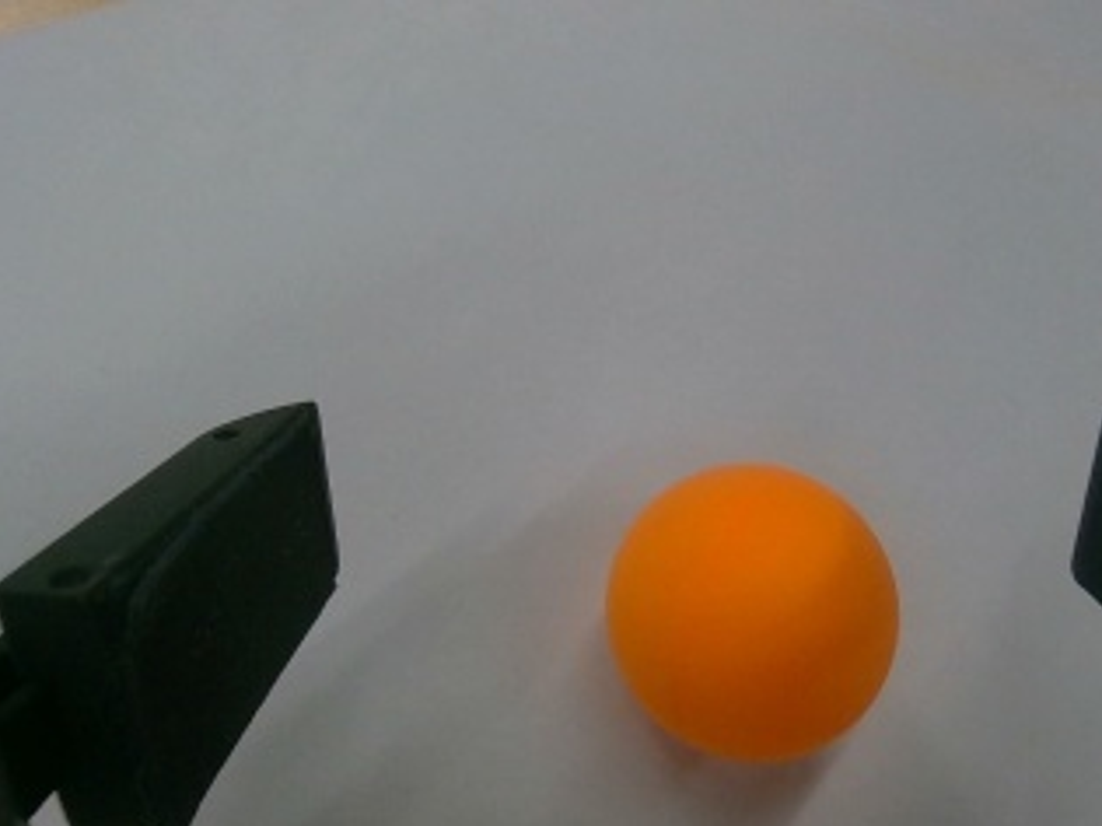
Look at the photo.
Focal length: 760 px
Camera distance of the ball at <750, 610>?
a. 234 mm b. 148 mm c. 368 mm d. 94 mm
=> d
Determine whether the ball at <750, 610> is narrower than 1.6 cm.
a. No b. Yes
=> a
